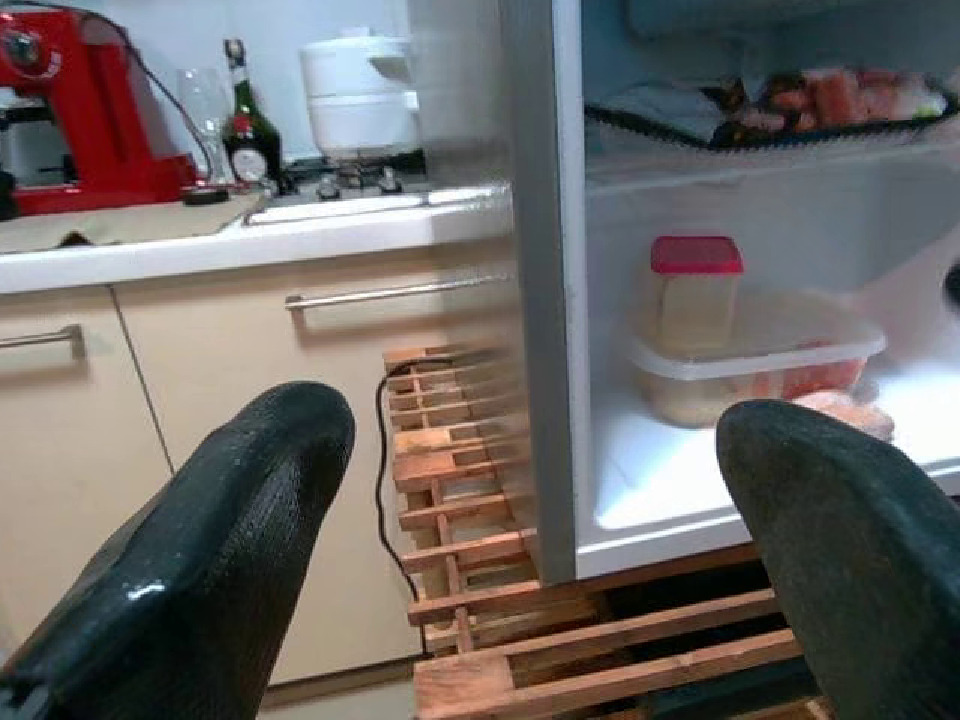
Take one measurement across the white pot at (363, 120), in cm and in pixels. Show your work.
Physical size ~ 8.8 cm
Endpoints: (362, 96), (366, 156)
Size in the image = sqrt((366 - 362)**2 + (156 - 96)**2) = 60 px
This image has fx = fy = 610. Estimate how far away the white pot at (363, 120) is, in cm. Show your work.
Distance = focal length * physical size / size in the image = 610 * 8.8 / 60 = 89.5 cm
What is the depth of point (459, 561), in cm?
41.6
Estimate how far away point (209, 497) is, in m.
0.06
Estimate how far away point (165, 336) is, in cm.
70.5
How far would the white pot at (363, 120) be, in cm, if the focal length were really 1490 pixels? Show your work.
Distance = focal length * physical size / size in the image = 1490 * 8.8 / 60 = 218.5 cm
